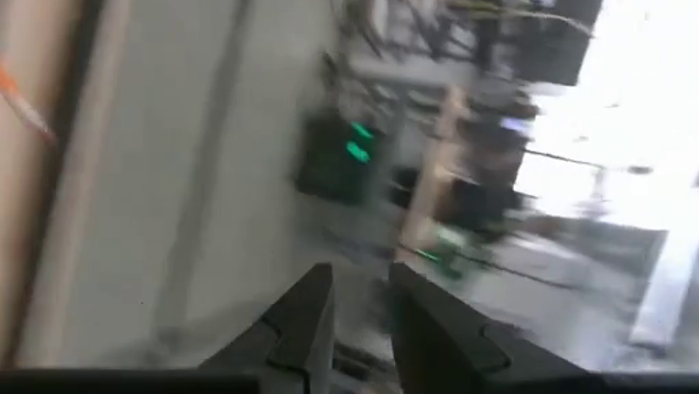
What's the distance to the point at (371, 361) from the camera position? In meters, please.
3.40 meters
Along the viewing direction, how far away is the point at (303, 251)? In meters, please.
3.24 meters
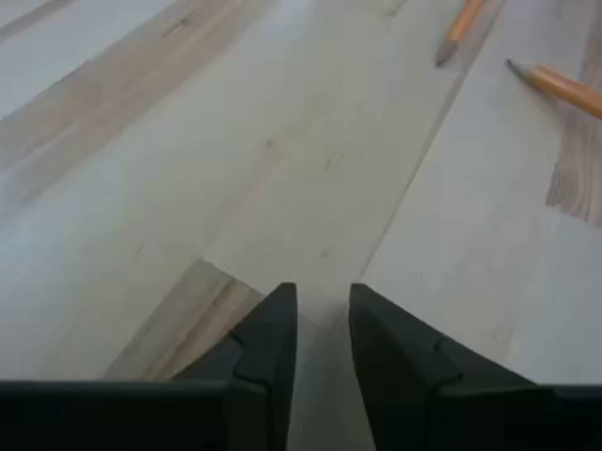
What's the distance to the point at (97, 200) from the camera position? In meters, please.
0.12 meters
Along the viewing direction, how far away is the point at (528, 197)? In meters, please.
0.14 meters
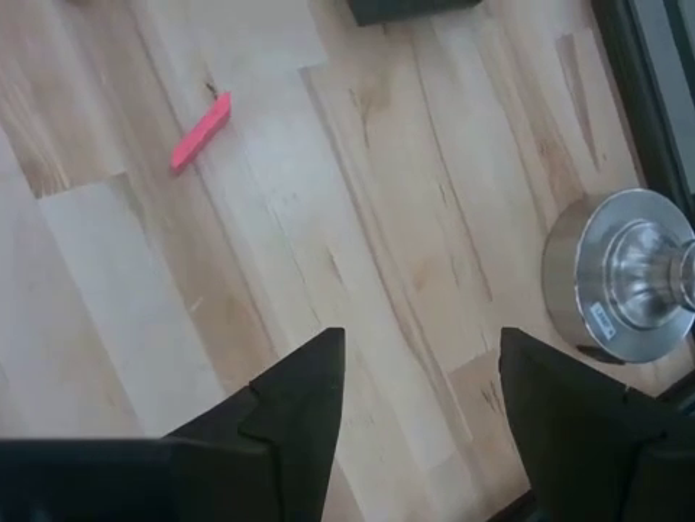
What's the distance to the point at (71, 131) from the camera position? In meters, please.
0.25 meters
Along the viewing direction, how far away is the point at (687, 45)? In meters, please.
1.53 meters
